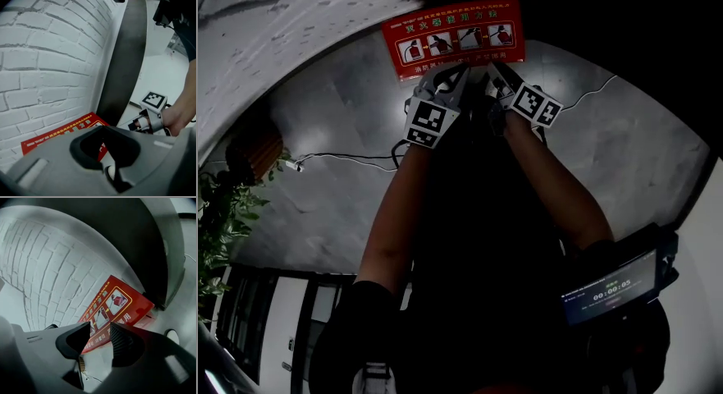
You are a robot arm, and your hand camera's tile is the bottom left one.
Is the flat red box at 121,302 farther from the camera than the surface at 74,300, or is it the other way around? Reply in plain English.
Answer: The surface at 74,300 is further.
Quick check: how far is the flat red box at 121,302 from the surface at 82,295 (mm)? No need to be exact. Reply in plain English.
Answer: They're about 241 millimetres apart.
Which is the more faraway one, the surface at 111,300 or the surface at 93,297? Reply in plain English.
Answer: That's the surface at 93,297.
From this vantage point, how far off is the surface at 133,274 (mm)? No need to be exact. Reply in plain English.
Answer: Estimated at 312 millimetres.
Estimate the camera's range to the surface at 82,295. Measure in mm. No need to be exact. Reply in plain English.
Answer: Roughly 334 millimetres.
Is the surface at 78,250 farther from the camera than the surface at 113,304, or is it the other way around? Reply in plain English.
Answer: The farther one is the surface at 78,250.
